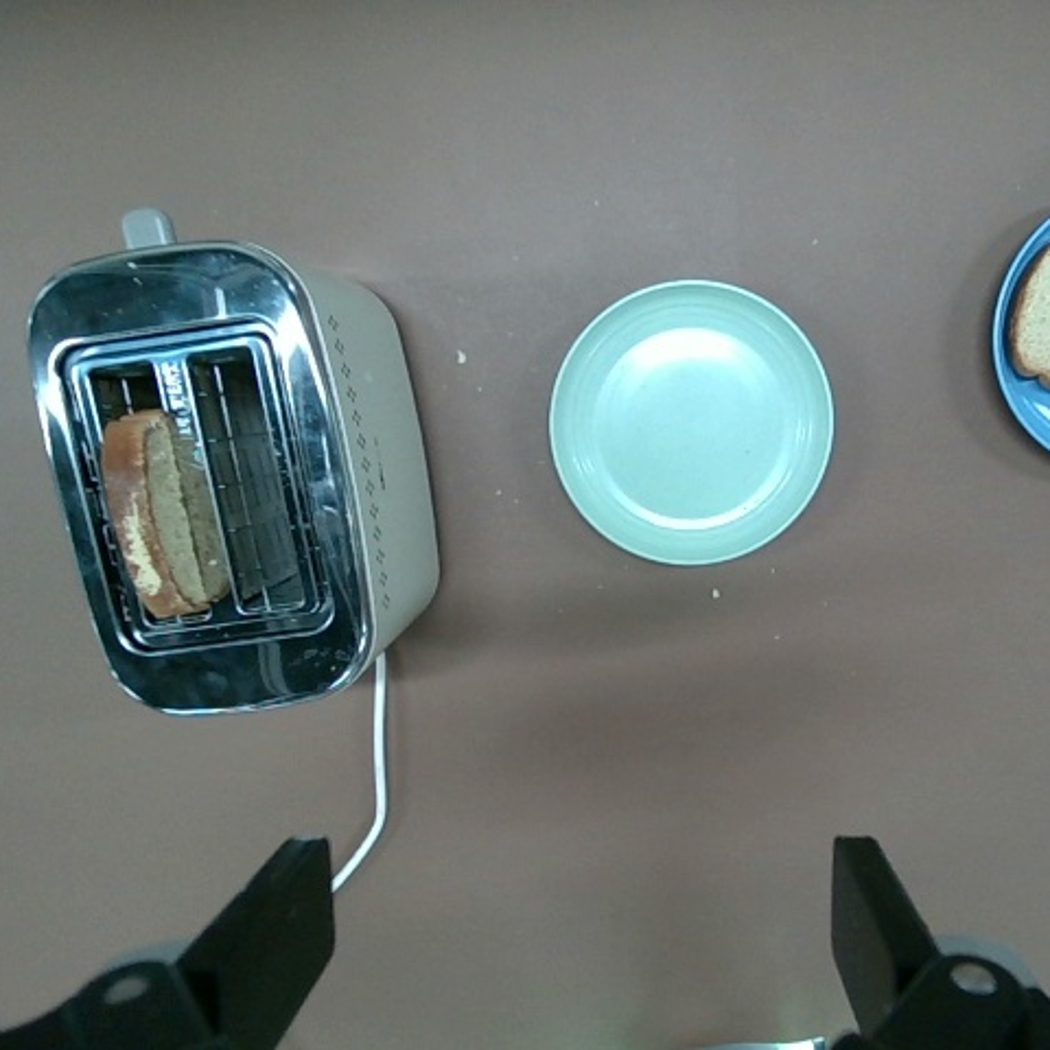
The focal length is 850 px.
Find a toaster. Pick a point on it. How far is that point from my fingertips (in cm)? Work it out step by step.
Where the fingertips would meet: at (586, 854), depth ≈ 16.4 cm
Toaster: at (270, 359), depth ≈ 43.1 cm
Ahead = object depth − fingertip depth = 43.1 − 16.4 = 26.7 cm
Right of the fingertips ≈ -17.8 cm
Down from the fingertips ≈ -15.2 cm
Straight-line distance = √(ahead² + right² + down²) = √(26.7² + (-17.8)² + (-15.2)²) = 35.5 cm
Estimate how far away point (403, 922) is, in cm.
69.0
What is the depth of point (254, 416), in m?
0.507
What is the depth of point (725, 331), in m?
0.599
